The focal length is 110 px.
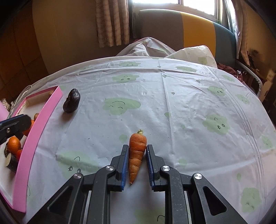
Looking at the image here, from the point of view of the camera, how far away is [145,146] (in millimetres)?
117

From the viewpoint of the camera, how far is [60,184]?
3.65 inches

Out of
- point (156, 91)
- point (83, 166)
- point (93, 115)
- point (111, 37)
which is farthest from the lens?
point (111, 37)

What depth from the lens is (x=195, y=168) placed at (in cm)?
10.5

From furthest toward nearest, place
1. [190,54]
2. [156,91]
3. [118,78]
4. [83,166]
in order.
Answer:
[190,54] → [118,78] → [156,91] → [83,166]

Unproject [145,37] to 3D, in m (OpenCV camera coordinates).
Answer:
(0.056, -0.545, 0.542)

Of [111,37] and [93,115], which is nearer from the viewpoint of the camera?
[93,115]

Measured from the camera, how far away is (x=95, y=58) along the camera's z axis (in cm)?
102.7

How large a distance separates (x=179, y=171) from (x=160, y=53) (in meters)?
0.686

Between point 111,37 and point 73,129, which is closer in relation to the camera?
point 73,129

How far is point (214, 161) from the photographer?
106mm

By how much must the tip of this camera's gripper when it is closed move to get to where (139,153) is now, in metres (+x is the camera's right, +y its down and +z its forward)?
(0.002, -0.001, -0.017)

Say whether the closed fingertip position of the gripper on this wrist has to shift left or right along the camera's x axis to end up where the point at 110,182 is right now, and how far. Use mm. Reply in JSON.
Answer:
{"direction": "left", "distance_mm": 21}

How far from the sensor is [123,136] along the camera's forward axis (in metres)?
0.142

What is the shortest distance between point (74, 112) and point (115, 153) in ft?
0.408

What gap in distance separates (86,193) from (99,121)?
11.8cm

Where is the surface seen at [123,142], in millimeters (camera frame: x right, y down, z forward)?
(-19, 29, 137)

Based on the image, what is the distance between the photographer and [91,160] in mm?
120

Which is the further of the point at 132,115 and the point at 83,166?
the point at 132,115

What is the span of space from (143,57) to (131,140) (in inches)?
13.53

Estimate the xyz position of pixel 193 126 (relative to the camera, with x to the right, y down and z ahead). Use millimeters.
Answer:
(86, 9, 147)

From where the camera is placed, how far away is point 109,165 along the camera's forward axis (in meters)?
0.080

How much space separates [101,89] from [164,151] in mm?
184

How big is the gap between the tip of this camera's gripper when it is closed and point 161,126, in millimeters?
48

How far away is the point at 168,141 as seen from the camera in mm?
133

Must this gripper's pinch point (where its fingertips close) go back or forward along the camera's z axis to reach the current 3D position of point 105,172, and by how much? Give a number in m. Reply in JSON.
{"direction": "back", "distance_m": 0.057}

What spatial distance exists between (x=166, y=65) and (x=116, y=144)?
281 millimetres
